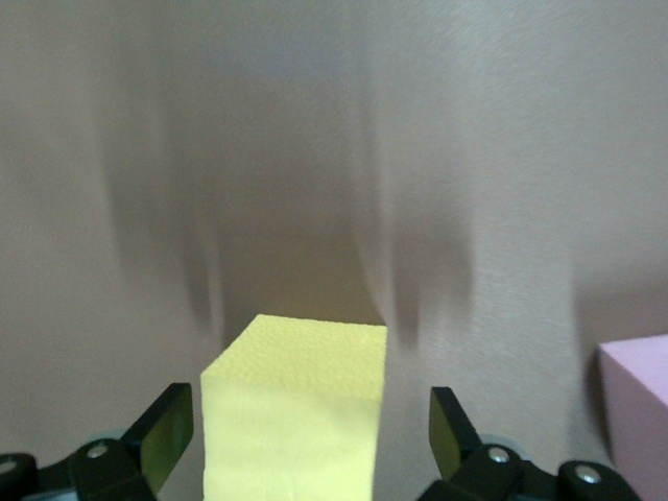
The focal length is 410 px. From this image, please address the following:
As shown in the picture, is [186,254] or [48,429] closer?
[186,254]

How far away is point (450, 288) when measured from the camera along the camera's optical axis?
17.2cm

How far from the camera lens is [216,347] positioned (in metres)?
0.193

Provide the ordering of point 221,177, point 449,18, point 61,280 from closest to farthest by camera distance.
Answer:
point 449,18, point 221,177, point 61,280

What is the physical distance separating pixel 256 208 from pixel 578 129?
13.3cm

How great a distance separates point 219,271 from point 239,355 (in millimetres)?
54

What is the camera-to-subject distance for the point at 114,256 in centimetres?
19.1

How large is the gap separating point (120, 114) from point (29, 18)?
55 mm

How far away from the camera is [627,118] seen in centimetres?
15.1

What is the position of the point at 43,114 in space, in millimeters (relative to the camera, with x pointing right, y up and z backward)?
(-134, 64, -182)

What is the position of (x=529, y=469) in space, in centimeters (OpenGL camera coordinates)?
(5.0, -5.6, -10.4)

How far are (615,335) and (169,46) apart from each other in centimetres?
22.2

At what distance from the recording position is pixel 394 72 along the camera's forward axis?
6.26 inches

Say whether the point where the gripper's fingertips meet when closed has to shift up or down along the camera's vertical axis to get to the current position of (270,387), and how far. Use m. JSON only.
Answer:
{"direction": "up", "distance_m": 0.021}

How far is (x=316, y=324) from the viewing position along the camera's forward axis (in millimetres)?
179

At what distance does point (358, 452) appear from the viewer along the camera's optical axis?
0.124 meters

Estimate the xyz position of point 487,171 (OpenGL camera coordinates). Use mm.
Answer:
(60, 33, -161)

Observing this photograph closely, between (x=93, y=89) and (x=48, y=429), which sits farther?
(x=48, y=429)

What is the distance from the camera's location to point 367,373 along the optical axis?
138mm

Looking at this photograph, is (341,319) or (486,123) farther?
(341,319)

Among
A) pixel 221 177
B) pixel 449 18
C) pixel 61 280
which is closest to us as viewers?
pixel 449 18

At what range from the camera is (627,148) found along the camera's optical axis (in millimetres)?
152

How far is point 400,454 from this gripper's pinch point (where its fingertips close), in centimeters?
5.8

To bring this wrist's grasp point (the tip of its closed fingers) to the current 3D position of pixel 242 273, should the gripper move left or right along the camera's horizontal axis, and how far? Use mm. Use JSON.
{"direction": "left", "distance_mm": 33}

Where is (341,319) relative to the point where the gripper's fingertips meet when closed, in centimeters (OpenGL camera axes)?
(1.2, 3.3, -1.7)

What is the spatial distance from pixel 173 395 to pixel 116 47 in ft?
0.481

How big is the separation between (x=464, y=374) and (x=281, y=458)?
91mm
